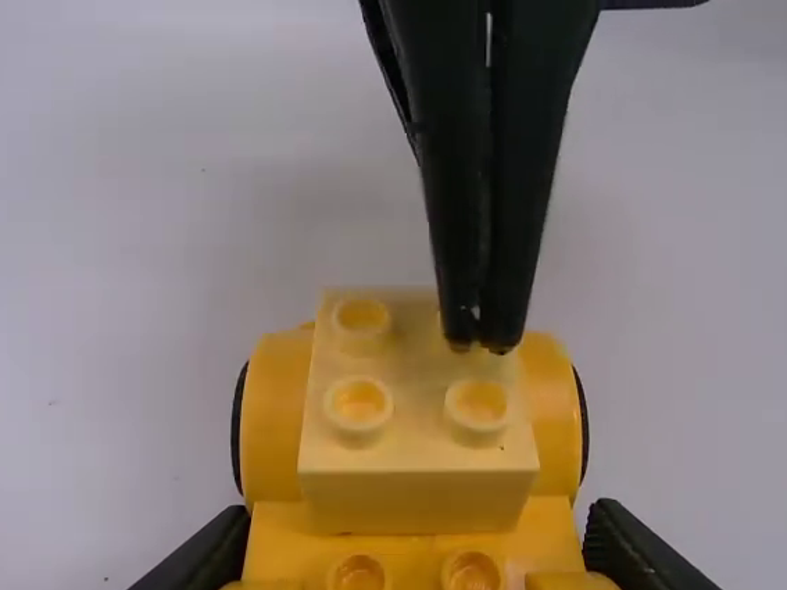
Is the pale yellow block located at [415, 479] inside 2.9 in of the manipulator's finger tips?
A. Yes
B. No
A
